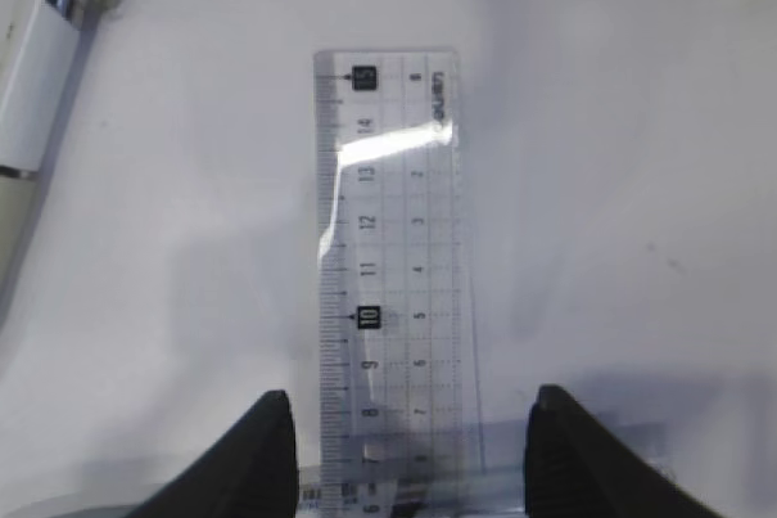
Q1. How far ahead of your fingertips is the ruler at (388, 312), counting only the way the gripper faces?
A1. 2.1 cm.

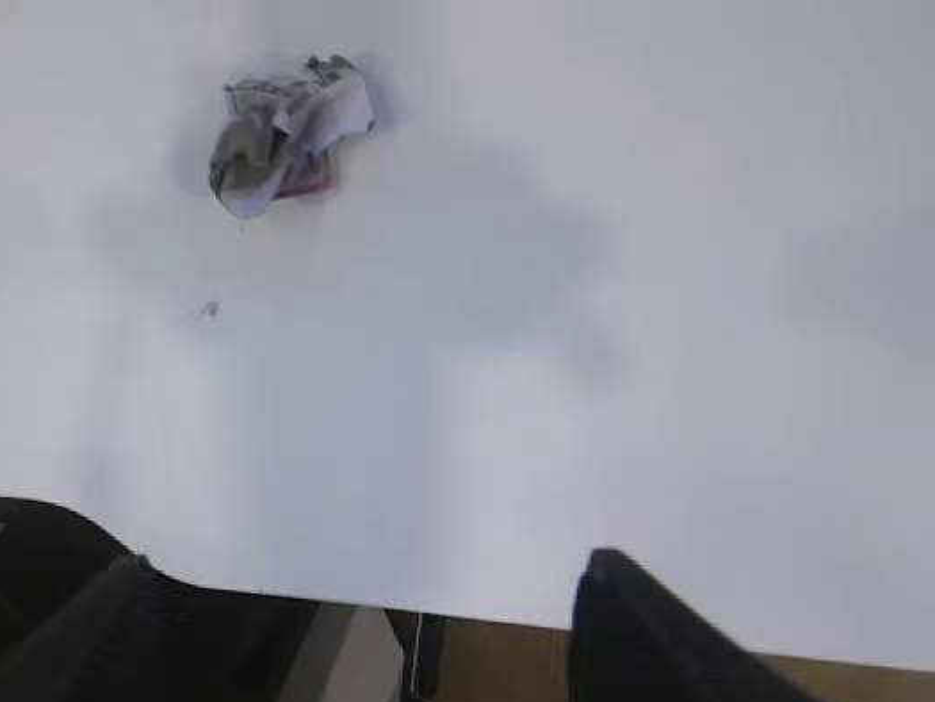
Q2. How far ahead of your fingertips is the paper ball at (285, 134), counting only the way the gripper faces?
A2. 17.2 cm.

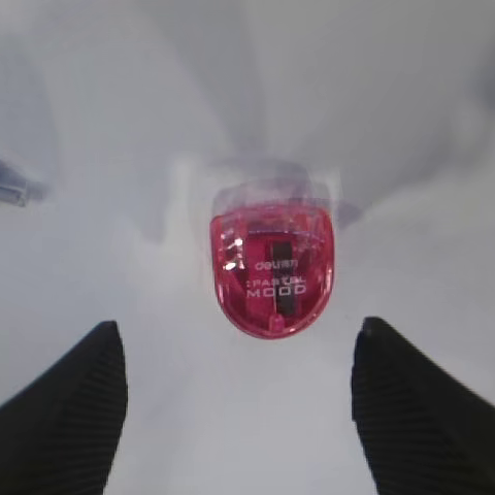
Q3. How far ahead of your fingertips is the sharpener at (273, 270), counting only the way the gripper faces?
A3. 2.8 cm.

